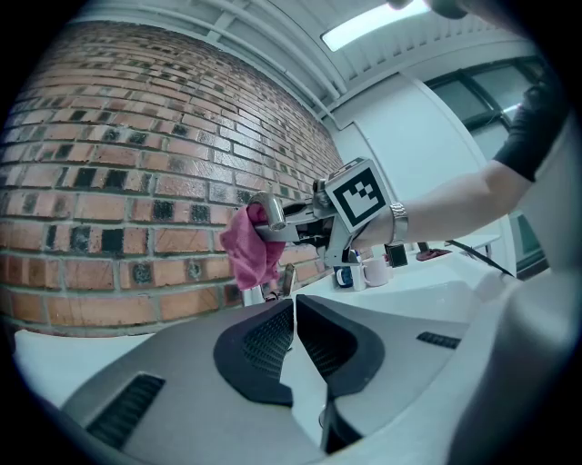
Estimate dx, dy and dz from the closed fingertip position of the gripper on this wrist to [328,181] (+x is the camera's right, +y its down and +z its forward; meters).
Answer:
(0.037, -0.114, 0.052)

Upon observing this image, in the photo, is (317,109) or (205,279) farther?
(317,109)

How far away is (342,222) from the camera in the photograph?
156 millimetres

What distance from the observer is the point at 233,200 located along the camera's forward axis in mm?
348

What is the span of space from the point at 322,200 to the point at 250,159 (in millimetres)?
379

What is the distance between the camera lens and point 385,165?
1201 mm

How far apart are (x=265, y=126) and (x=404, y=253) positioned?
3.207 ft

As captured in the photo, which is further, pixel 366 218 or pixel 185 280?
pixel 185 280

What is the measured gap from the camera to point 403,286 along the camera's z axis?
13.50 inches

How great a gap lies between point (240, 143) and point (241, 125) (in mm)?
105

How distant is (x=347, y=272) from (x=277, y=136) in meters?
0.70

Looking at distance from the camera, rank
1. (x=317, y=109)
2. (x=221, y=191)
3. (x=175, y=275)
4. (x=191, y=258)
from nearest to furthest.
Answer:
(x=175, y=275) < (x=191, y=258) < (x=221, y=191) < (x=317, y=109)

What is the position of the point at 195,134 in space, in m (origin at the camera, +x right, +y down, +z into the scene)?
(-0.279, -0.274, 0.297)

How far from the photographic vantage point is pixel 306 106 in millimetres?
1311

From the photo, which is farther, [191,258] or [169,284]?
[191,258]

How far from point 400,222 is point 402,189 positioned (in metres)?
1.36

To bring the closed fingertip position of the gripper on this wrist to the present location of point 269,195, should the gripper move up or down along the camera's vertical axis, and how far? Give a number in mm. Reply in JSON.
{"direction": "up", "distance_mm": 100}

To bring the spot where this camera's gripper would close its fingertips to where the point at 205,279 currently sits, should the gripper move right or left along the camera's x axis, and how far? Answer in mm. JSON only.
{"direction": "left", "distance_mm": 190}

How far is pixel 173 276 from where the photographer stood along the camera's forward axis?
20.3 centimetres

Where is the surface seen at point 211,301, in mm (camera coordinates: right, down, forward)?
(-169, 151, 241)

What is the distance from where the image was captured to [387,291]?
13.83 inches

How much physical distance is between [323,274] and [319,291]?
0.09 metres

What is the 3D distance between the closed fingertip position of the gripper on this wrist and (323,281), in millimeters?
445

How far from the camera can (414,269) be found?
47.4 cm

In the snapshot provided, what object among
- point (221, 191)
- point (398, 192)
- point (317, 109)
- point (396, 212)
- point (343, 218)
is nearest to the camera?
point (343, 218)

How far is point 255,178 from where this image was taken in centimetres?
43.0

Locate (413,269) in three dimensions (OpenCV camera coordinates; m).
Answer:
(0.532, 0.175, 0.477)
